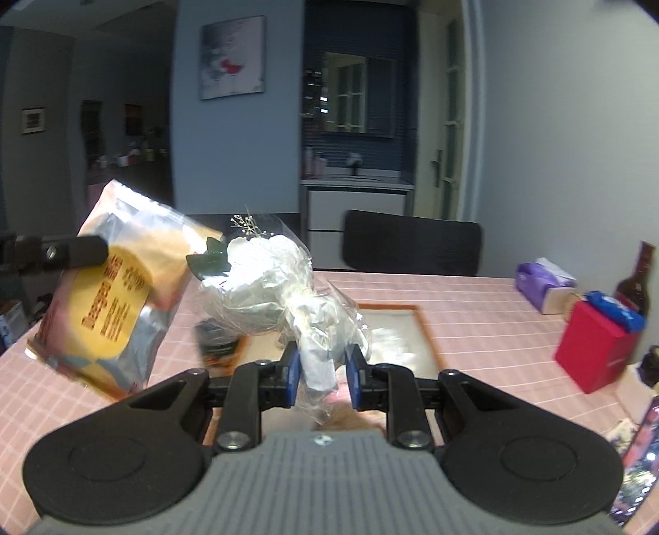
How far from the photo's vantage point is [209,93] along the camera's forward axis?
163.7cm

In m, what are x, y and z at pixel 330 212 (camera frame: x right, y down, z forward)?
(0.040, -0.457, 2.050)

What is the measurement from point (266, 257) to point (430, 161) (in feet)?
6.335

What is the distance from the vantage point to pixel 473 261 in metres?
0.782

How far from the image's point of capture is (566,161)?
1.806 ft

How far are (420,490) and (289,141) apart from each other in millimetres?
1989

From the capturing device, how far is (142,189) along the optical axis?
2687mm

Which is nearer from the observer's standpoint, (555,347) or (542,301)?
(555,347)

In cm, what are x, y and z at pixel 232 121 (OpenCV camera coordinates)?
(-59.4, -102.2, 173.2)

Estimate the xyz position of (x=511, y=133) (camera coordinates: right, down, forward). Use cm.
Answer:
(61.2, -48.0, 79.3)

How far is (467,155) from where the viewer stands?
1.101m

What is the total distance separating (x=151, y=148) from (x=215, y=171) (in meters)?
1.870

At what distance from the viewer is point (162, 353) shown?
1.464 feet

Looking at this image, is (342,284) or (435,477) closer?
(435,477)

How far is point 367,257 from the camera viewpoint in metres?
0.832

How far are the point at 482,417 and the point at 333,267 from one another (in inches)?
83.08

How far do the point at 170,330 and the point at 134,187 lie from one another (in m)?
2.792

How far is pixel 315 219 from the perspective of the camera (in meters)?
2.070

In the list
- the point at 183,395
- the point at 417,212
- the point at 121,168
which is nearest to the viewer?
the point at 183,395

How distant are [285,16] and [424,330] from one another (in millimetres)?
2070

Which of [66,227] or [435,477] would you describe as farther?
[66,227]

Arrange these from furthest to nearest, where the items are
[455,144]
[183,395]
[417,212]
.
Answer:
[417,212], [455,144], [183,395]

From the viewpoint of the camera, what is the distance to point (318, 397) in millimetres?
137
